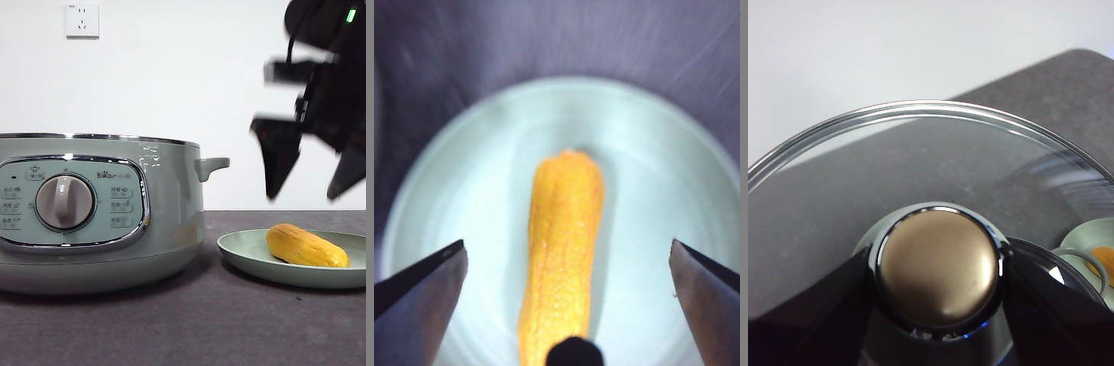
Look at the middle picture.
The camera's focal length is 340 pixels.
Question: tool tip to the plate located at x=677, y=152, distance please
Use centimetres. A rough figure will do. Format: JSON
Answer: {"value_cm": 10}

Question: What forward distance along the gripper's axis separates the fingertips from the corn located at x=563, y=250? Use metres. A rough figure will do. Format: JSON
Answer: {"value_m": 0.03}

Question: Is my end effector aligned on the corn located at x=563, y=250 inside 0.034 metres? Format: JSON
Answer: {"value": true}

